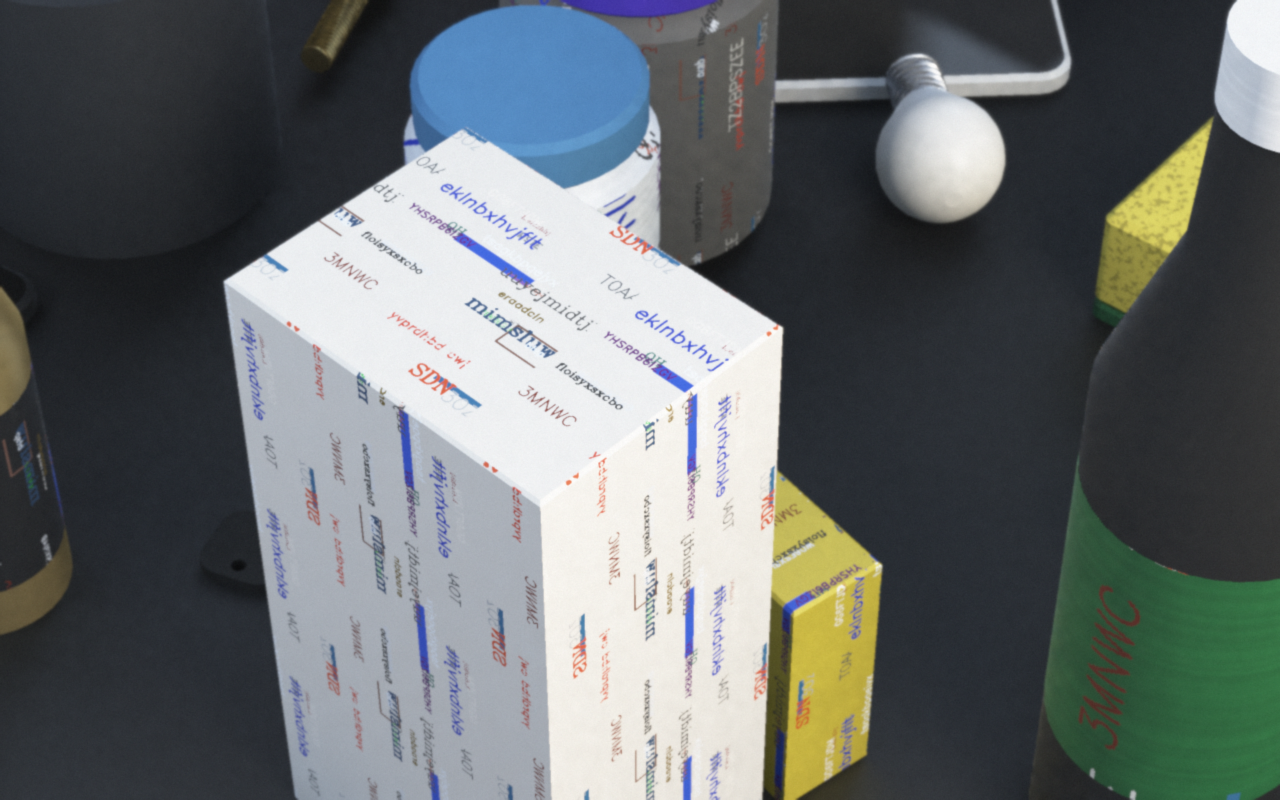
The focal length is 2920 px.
[INFO] the box located at (508, 496) observed depth (metres): 0.540
[INFO] the bulb located at (936, 146) camera depth (metres): 0.815
[INFO] point (1096, 697) depth value (metres): 0.631
[INFO] point (418, 38) observed depth (metres): 0.903
[INFO] camera-to-point (1053, 402) distance (metres): 0.788
[INFO] camera-to-point (1244, 589) distance (metres): 0.590
